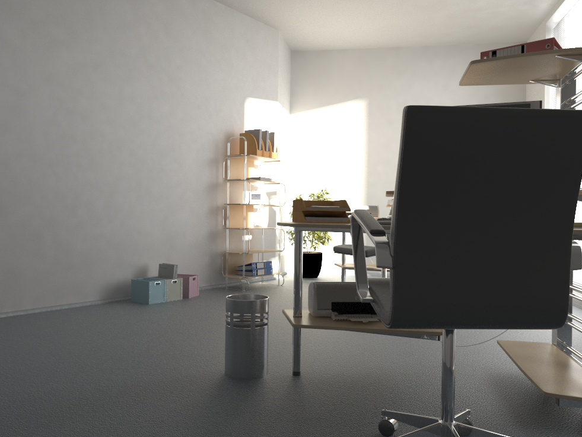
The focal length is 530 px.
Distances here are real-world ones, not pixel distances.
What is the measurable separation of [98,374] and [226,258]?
3.22 metres

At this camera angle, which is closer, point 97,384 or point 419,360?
point 97,384

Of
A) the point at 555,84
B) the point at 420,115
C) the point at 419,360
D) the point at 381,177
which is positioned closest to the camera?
the point at 420,115

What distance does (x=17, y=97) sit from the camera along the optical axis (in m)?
3.88

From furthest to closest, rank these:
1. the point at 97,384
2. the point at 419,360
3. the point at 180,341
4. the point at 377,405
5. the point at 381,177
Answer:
the point at 381,177
the point at 180,341
the point at 419,360
the point at 97,384
the point at 377,405

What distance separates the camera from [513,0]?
536cm

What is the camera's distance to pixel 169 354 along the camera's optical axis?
113 inches

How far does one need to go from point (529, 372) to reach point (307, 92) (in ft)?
18.0

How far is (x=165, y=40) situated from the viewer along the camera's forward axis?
496 cm

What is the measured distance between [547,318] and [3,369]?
95.0 inches

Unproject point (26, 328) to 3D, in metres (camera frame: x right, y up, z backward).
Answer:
(-1.73, -0.72, -3.44)

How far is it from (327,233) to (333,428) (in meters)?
5.18

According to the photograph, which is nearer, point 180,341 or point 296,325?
point 296,325

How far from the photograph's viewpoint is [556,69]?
2.43 meters

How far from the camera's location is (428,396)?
2.26 m

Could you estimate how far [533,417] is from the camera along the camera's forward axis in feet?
6.67

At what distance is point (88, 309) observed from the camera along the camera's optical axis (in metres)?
4.15

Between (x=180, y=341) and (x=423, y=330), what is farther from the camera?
(x=180, y=341)

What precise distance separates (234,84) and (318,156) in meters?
1.77

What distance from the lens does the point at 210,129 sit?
5454 mm

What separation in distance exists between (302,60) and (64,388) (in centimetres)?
571

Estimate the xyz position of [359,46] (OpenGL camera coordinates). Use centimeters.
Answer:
(89, 224, -687)

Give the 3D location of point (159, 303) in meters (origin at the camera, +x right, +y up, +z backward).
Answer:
(-1.12, -0.72, -4.51)
